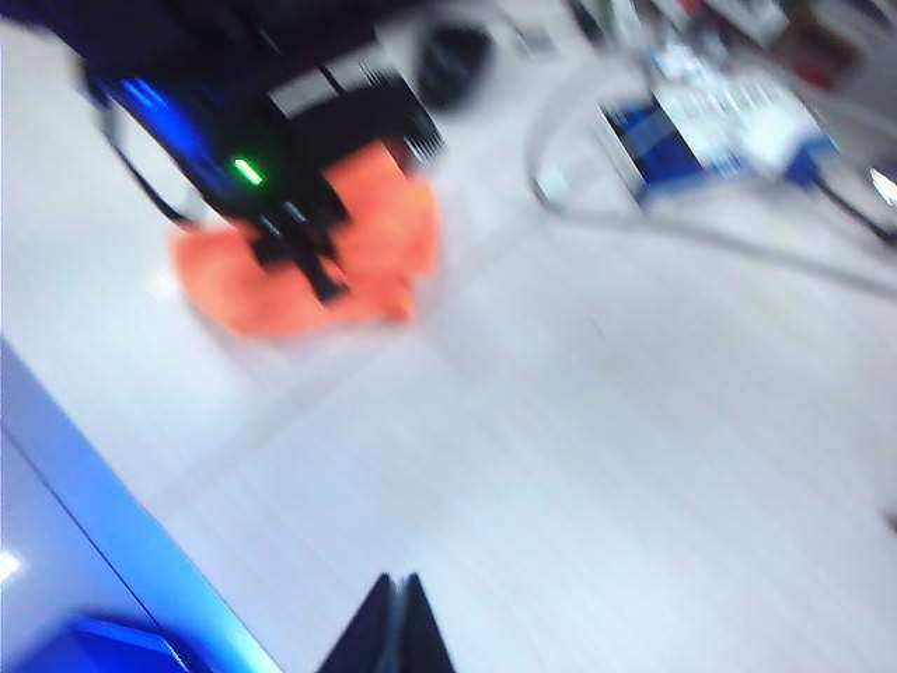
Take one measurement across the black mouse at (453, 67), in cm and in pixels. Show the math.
Actual size ≈ 5.9 cm
Edges: (415, 64), (486, 70)
Size in pixels = √((486 - 415)² + (70 - 64)²) = 71 px
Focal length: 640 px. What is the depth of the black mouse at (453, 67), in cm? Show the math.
Depth = focal length × actual size / size in pixels = 640 × 5.9 / 71 = 53.2 cm
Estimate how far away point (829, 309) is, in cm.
49.3
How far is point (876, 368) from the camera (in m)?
0.47
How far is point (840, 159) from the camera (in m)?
0.57
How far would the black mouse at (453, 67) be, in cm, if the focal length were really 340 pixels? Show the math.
Depth = focal length × actual size / size in pixels = 340 × 5.9 / 71 = 28.3 cm
